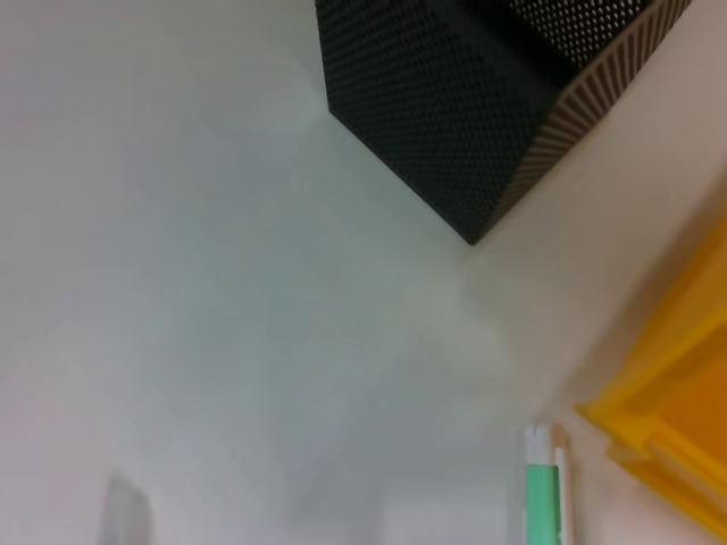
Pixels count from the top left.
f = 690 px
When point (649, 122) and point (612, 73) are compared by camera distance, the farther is point (649, 122).
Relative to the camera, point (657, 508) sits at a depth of 9 in.
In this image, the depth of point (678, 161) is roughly 9 in.
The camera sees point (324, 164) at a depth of 9 in.
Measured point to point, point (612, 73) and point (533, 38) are 3 in apart.
